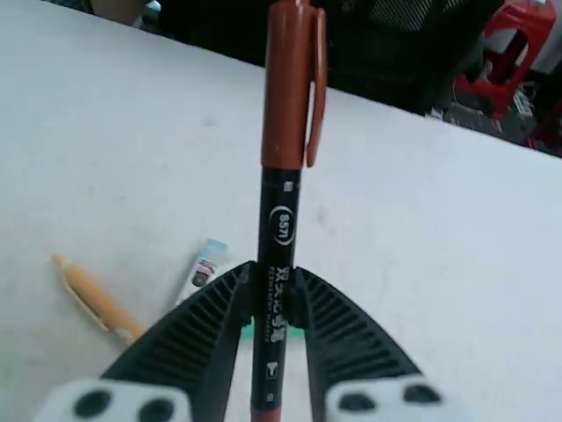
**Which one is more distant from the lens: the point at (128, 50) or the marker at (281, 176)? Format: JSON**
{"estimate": "point at (128, 50)"}

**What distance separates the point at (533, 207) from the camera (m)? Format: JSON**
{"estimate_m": 0.380}

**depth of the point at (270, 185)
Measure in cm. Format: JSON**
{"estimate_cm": 11.8}

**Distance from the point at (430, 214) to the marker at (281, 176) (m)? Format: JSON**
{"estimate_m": 0.267}

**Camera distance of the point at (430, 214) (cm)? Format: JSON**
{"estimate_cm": 35.0}

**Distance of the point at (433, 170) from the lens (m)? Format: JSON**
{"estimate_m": 0.387}

